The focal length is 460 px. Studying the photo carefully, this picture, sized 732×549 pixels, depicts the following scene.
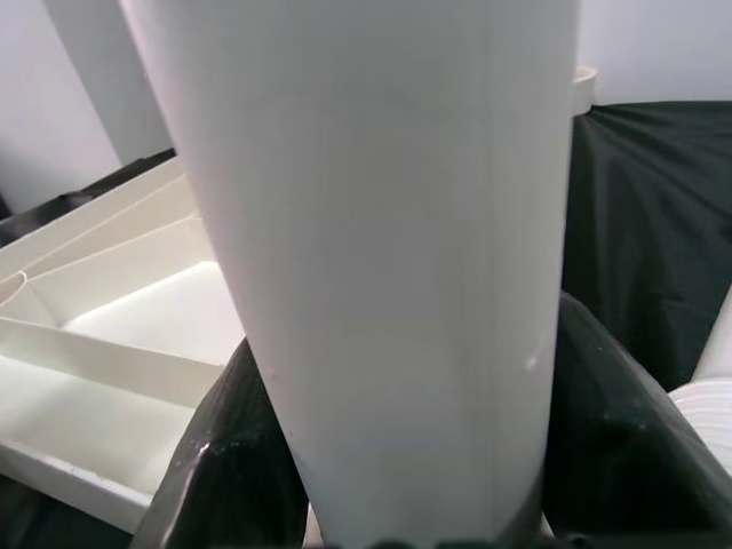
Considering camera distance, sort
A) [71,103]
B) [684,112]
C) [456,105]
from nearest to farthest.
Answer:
[456,105] → [684,112] → [71,103]

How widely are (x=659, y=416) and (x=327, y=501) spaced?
0.044 m

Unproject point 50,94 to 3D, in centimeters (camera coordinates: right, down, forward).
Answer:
(-54.7, -30.3, 79.7)

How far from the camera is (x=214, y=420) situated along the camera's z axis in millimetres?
60

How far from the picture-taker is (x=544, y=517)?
0.217ft

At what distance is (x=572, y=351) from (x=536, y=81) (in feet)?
0.115

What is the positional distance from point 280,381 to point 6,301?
313mm

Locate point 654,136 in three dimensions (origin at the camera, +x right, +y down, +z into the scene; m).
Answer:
(0.252, -0.117, 0.406)

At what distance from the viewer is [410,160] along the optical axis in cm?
4.9

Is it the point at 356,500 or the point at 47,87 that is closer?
the point at 356,500

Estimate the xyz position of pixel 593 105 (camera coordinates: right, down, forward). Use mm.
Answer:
(209, -151, 427)

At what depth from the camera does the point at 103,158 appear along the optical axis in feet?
2.730

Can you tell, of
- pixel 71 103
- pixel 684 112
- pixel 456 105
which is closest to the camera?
pixel 456 105

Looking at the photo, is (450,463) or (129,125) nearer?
(450,463)

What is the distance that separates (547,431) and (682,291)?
0.212 metres

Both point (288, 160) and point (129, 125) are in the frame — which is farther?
point (129, 125)

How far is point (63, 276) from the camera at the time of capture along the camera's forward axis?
0.302 m

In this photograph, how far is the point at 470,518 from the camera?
6.0 centimetres

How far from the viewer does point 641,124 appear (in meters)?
0.410

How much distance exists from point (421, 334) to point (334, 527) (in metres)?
0.034

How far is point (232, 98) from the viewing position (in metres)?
0.048

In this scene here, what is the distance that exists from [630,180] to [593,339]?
35.0 centimetres

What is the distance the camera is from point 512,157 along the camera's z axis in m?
0.052
